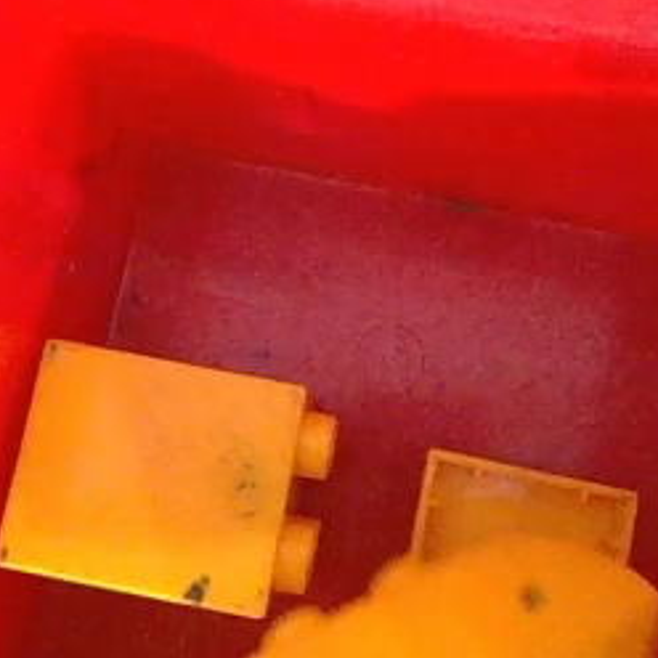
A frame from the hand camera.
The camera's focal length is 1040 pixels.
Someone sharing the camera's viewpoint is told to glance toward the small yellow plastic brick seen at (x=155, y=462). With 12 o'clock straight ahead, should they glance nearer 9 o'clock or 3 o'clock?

9 o'clock

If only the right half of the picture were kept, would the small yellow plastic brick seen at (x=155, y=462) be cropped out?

yes

